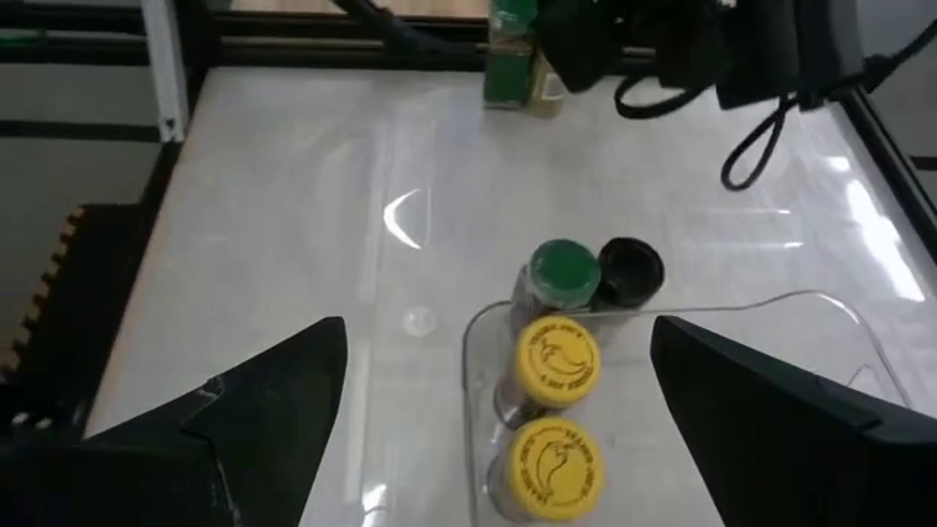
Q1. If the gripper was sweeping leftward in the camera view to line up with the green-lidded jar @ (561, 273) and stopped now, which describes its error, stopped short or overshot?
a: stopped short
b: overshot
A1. b

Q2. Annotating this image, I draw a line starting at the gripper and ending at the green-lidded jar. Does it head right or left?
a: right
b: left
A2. a

